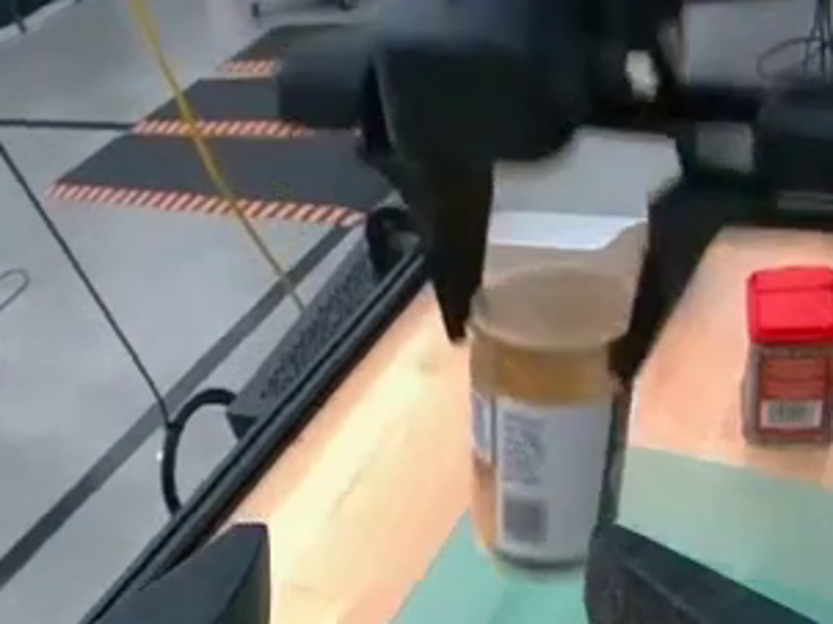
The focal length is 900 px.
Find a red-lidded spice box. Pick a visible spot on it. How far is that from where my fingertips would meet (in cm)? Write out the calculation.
Where the fingertips would meet: at (426, 579), depth: about 11.0 cm
Red-lidded spice box: at (798, 321), depth: about 46.3 cm
Ahead = object depth - fingertip depth = 46.3 - 11.0 = 35.3 cm
Right of the fingertips: about 22.7 cm
Down from the fingertips: about -7.2 cm
Total distance = sqrt(ahead^2 + right^2 + down^2) = sqrt(35.3^2 + 22.7^2 + (-7.2)^2) = 42.6 cm
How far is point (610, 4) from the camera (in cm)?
21.4
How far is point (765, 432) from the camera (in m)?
0.506
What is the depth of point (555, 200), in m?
0.744
